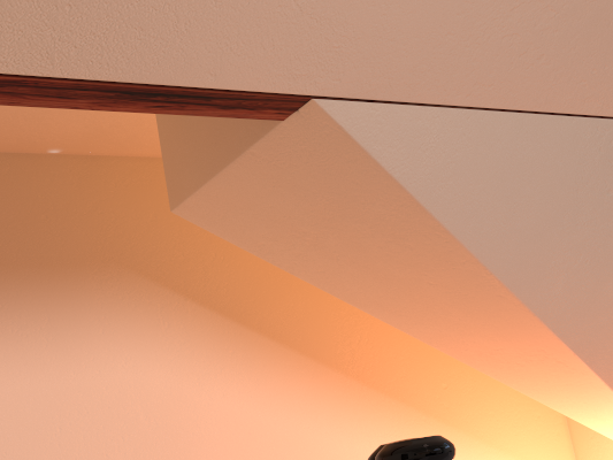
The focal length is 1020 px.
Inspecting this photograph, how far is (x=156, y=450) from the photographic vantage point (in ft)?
10.00

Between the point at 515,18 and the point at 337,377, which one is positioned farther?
the point at 337,377

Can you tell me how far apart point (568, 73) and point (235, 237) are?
38.0 inches

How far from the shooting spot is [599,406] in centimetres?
296

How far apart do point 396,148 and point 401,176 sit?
67 mm

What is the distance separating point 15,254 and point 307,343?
0.98 meters

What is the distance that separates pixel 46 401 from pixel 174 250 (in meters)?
0.64

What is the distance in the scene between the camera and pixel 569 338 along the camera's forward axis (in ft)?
8.75

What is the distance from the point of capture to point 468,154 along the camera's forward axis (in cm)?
228

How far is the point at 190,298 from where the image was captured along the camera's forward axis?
3.25 meters

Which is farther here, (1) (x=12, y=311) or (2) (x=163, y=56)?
(1) (x=12, y=311)

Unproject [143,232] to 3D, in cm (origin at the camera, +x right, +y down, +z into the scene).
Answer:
(-52, 1, 325)

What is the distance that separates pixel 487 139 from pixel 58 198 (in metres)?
1.46

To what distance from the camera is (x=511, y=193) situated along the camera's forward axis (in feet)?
7.82

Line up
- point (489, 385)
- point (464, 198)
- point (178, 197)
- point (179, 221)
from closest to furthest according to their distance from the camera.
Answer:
1. point (464, 198)
2. point (178, 197)
3. point (179, 221)
4. point (489, 385)

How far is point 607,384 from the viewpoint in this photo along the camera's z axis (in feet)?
9.24

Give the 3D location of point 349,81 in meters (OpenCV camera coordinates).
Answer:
(0.09, -0.30, 2.05)

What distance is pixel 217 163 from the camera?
2.44m

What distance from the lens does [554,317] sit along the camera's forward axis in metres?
2.61

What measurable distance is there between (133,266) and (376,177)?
1.21 meters

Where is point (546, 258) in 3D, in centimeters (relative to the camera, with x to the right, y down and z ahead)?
(60, 7, 251)

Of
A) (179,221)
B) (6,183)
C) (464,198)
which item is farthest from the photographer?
(179,221)
